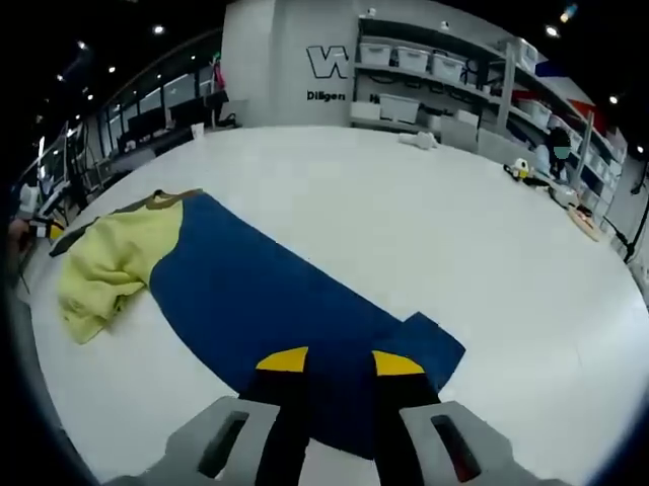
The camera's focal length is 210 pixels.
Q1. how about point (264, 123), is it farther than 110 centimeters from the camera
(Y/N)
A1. Y

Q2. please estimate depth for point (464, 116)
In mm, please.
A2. 1477 millimeters, roughly.

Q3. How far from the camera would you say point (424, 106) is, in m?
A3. 1.906 meters, roughly.

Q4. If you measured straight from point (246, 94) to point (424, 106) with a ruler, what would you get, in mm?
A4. It's about 2081 millimeters.

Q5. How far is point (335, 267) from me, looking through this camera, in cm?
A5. Somewhere near 19.7 centimeters.

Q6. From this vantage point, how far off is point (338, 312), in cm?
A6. 15.7 centimeters from the camera.

